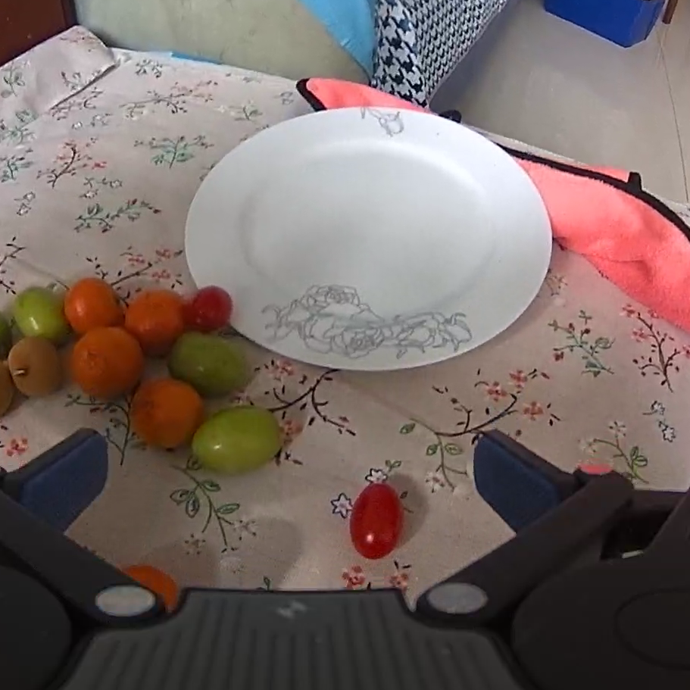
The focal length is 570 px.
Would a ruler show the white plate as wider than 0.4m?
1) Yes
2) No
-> 2
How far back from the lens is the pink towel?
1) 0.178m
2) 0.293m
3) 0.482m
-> 2
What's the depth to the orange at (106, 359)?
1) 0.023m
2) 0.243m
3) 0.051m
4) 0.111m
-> 2
